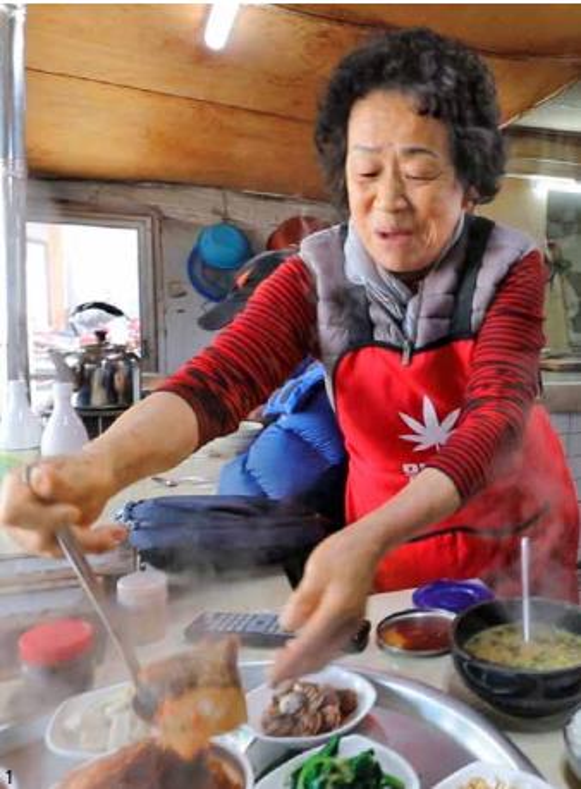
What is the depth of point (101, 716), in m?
0.730
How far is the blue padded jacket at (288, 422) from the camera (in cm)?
152.0
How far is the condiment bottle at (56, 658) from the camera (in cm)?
80.2
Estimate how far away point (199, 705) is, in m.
0.692
